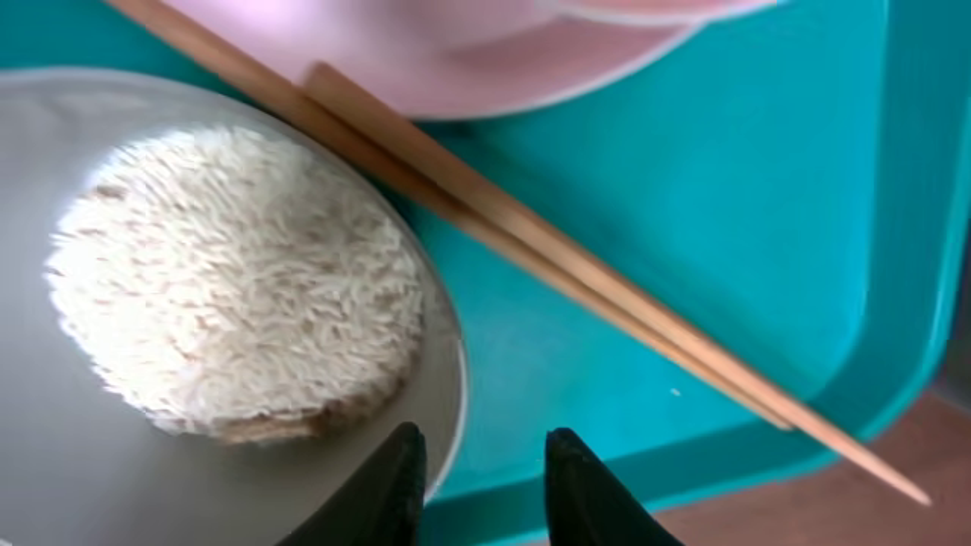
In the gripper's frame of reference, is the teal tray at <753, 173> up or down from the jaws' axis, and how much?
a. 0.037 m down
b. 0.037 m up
b
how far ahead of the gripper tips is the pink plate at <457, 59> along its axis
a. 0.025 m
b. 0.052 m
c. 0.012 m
b
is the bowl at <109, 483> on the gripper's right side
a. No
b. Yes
a
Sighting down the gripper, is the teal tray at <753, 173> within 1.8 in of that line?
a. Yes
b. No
b
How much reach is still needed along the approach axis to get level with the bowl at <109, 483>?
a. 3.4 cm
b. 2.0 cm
b
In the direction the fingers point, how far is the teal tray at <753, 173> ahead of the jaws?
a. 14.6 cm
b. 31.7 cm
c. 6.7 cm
c
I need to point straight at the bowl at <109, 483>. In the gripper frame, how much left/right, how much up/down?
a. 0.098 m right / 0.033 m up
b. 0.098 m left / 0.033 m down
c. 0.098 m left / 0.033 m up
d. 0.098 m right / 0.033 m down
b
